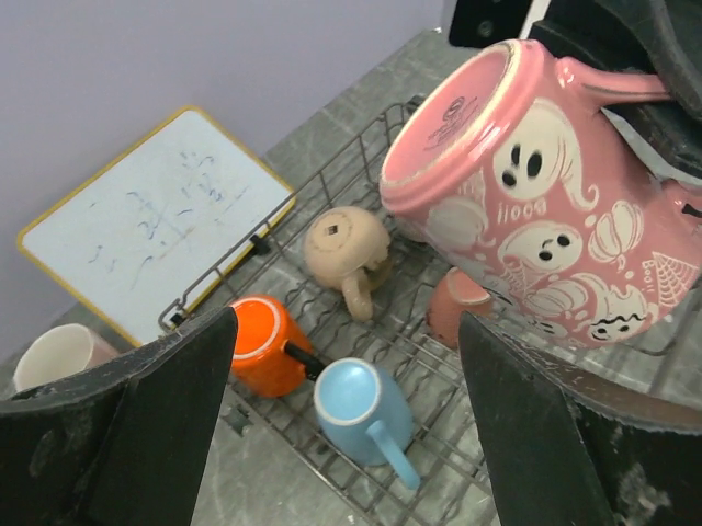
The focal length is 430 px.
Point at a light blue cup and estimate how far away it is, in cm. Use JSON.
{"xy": [364, 415], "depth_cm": 33.9}
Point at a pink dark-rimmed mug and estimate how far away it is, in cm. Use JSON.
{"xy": [510, 170], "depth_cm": 14.5}
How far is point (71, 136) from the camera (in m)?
0.531
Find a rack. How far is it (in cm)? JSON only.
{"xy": [444, 452], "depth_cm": 41.6}
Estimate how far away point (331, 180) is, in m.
0.683
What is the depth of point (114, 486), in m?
0.081
